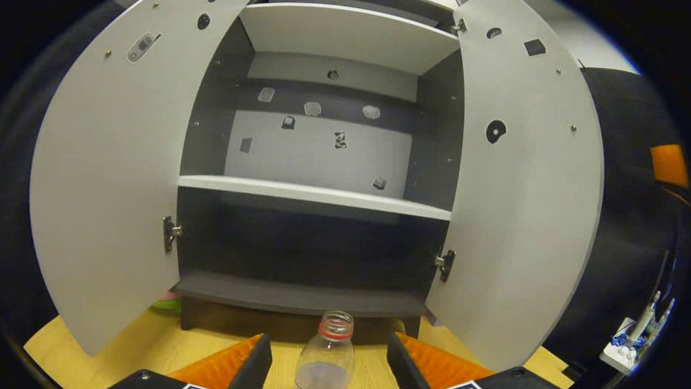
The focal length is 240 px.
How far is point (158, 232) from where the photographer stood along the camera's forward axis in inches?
9.44

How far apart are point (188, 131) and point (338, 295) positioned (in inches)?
15.97

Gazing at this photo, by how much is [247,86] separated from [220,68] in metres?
0.186

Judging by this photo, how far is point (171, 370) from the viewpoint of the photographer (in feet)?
0.614

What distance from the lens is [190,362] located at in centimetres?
22.3

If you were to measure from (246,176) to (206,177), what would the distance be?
0.813ft

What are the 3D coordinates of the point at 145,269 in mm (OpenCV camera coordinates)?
(-248, 96, 204)

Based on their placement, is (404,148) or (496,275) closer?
(496,275)

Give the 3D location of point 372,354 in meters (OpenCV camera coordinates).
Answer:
(0.056, 0.328, 0.342)

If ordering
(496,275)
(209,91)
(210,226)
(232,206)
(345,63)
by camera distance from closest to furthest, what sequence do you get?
(496,275) → (209,91) → (210,226) → (232,206) → (345,63)

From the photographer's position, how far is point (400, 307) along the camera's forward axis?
347mm

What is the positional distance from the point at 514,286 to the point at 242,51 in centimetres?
73.4

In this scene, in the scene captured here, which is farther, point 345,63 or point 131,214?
point 345,63

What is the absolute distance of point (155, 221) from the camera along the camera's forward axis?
236 mm

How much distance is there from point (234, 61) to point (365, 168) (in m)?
0.458

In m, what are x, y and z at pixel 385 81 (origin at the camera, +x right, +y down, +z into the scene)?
(0.119, -0.379, 0.622)

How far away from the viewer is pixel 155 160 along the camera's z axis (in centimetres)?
22.7

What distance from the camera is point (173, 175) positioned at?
0.903ft

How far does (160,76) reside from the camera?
187mm

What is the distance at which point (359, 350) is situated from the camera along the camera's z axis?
0.351m

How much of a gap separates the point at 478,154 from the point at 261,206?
0.464 meters

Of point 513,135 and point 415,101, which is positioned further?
point 415,101

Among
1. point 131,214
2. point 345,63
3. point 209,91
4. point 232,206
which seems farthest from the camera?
point 345,63
